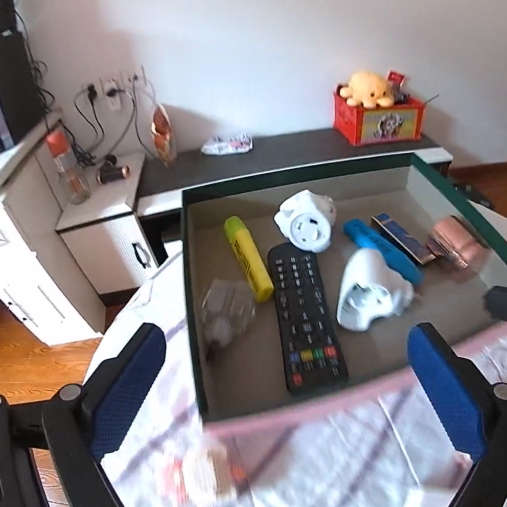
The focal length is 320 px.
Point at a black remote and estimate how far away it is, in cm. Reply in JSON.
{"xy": [304, 315], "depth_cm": 24.1}
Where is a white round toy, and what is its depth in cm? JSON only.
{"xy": [307, 223], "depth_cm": 27.9}
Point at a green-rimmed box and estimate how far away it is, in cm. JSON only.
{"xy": [188, 259], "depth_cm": 25.9}
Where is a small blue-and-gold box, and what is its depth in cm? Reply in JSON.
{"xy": [399, 241], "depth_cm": 29.8}
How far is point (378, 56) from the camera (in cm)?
112.2
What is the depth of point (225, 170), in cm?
104.3
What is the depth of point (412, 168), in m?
0.363
